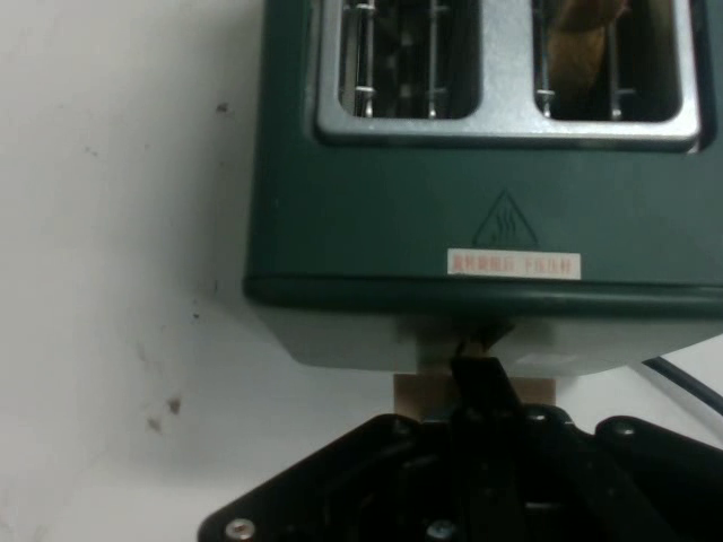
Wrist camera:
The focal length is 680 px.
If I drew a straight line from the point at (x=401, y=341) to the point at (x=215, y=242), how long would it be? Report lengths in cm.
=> 14.9 cm
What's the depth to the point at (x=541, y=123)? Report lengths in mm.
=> 162 mm
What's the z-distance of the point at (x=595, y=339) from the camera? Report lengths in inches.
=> 7.5 in
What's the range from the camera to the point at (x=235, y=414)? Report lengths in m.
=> 0.311 m
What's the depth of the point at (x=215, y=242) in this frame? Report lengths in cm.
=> 32.9 cm
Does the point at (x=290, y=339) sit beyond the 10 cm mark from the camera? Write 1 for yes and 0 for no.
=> 1
